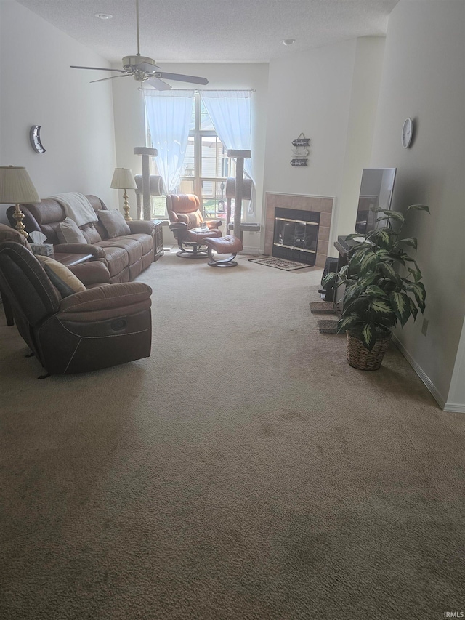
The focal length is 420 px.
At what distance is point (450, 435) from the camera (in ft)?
7.71

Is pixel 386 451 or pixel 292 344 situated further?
pixel 292 344

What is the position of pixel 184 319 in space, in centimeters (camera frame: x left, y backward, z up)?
(47, -407, -9)

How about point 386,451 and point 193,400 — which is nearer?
point 386,451

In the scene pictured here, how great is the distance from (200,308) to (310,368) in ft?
5.35

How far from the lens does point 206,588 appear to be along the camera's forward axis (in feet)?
4.73

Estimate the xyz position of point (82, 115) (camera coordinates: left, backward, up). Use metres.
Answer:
(2.15, -6.04, 2.79)

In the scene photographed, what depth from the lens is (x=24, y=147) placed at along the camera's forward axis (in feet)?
15.3

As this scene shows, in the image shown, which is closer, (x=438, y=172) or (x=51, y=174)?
(x=438, y=172)

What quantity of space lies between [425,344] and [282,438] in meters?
1.36

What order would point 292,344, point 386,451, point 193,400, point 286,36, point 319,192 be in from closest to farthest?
point 386,451
point 193,400
point 292,344
point 286,36
point 319,192

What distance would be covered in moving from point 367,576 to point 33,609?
3.72ft

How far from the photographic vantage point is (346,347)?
3.40 m

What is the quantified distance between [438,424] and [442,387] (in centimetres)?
29

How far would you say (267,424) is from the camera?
7.88 feet

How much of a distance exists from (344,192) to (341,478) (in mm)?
4966

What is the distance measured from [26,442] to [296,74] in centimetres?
629

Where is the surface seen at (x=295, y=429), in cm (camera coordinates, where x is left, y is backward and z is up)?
(-35, -236, -67)

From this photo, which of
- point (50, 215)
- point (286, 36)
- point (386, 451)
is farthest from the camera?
point (286, 36)

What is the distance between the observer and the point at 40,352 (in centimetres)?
272

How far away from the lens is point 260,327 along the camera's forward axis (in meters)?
3.93

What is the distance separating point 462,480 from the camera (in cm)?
201

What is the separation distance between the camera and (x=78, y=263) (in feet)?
13.0
